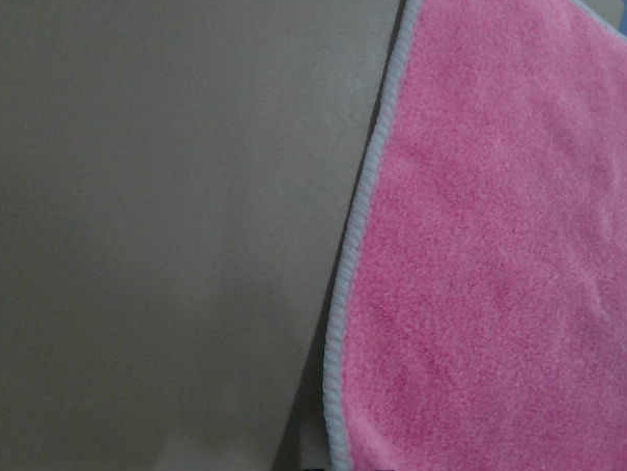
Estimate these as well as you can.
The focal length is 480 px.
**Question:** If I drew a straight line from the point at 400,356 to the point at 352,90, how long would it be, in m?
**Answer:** It comes to 0.105m.

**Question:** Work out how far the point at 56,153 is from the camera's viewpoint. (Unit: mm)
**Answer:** Close to 142mm.

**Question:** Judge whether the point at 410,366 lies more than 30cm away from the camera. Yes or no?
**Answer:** No.

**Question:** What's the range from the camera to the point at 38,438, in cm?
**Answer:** That's 13.6cm.

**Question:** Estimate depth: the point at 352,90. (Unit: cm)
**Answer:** Close to 18.8cm.

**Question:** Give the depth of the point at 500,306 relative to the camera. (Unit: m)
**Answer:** About 0.209m from the camera.

